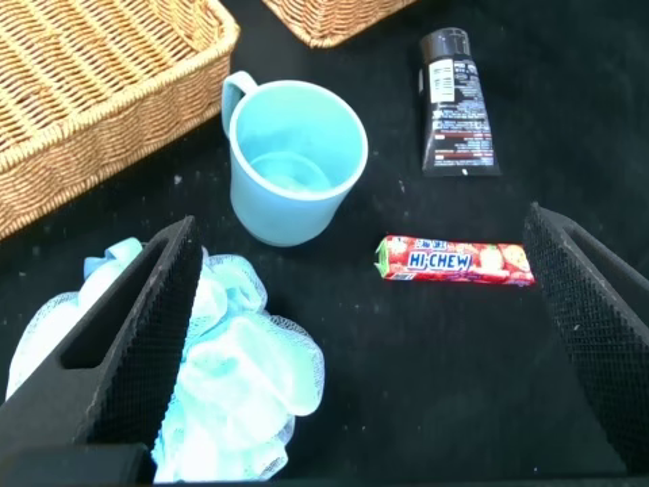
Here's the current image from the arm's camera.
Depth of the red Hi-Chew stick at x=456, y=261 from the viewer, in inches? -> Looks like 12.7 in.
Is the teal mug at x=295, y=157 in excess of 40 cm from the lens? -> no
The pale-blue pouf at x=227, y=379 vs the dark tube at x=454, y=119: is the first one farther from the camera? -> no
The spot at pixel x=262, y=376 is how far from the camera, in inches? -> Its depth is about 7.8 in.
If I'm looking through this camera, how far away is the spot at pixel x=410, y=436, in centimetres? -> Approximately 28.6 cm.
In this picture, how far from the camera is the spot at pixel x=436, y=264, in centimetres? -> 31.9 cm, roughly.
